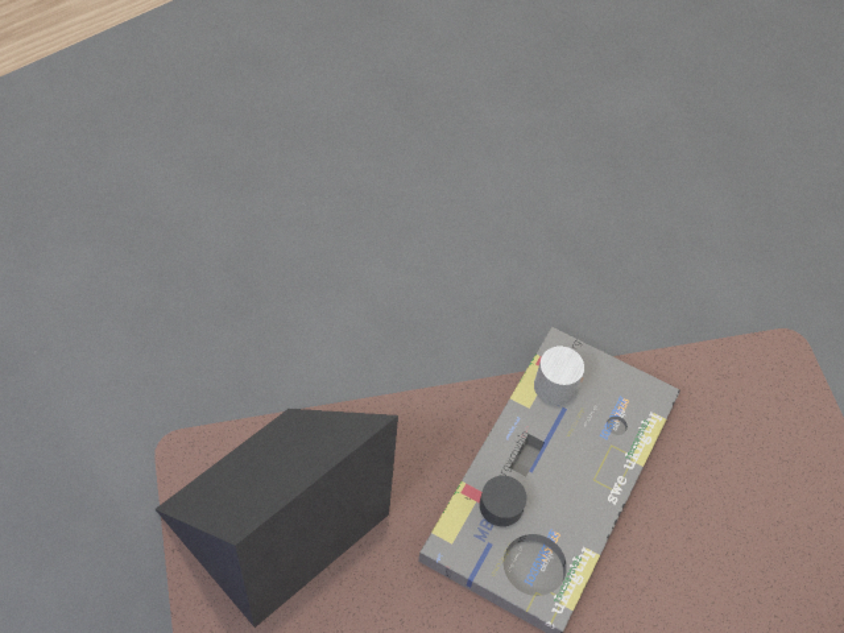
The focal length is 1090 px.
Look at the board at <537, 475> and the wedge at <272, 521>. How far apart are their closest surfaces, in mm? 28 millimetres
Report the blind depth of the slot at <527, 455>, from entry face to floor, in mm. 13 millimetres
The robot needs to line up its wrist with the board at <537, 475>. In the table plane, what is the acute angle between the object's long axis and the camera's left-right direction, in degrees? 61°
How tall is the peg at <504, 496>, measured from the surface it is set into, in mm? 13 millimetres
